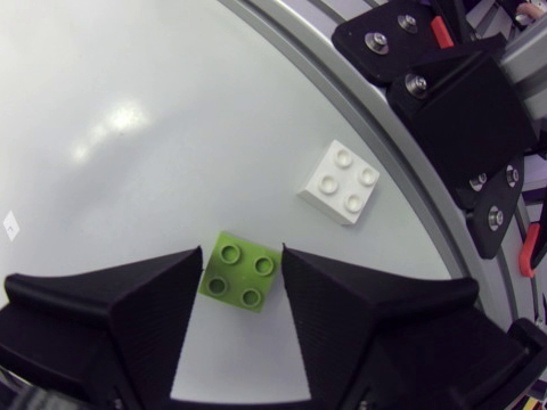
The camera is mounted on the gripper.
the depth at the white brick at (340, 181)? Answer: 5.0 in.
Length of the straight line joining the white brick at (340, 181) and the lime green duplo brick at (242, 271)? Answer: 2.5 in.
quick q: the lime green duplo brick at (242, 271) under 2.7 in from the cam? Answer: No.
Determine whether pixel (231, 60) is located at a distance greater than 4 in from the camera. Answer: Yes.
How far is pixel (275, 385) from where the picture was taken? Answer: 5.2 in.
